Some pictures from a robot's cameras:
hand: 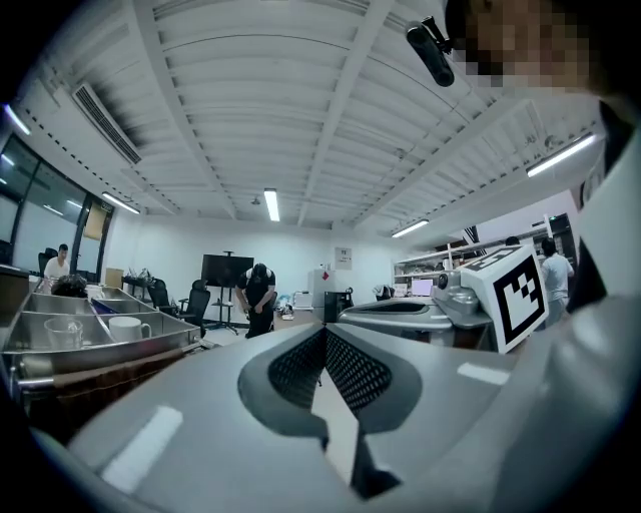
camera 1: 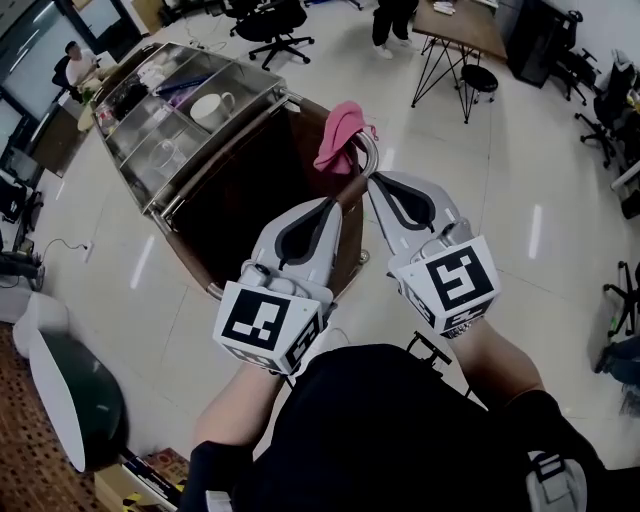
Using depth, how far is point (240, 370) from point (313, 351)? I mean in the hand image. 0.050 metres.
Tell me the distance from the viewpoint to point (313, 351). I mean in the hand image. 0.089 metres.
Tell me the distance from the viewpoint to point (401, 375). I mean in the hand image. 0.048 metres.
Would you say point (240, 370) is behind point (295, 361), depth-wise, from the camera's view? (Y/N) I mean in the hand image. N.
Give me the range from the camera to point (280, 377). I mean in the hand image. 0.062 metres.
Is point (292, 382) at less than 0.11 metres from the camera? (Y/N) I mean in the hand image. Y.
